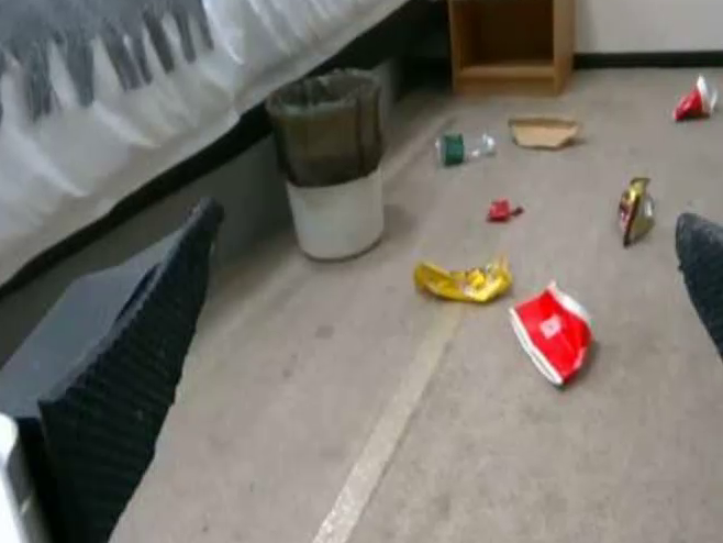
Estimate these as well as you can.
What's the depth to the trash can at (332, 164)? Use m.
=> 1.070 m or so.
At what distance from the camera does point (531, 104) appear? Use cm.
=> 174.6 cm.
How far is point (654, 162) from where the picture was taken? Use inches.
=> That's 50.4 in.
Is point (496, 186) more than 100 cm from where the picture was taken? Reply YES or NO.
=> YES.
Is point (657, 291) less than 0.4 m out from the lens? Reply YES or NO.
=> NO.
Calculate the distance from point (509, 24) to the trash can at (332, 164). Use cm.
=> Roughly 124.1 cm in a straight line.
